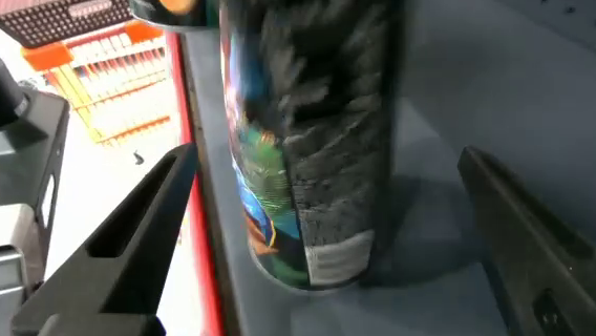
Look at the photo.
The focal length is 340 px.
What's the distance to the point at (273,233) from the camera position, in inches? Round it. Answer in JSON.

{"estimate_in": 5}

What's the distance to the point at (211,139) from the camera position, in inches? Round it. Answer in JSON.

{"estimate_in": 8}

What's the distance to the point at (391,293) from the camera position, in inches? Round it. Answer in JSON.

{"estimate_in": 6}

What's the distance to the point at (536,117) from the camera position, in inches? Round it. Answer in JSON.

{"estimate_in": 8}

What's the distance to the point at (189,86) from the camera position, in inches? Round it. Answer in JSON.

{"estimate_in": 10}

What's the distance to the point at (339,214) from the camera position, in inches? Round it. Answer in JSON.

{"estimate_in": 5}

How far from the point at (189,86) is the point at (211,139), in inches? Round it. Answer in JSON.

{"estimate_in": 3}

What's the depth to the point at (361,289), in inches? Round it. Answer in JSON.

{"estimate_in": 6}

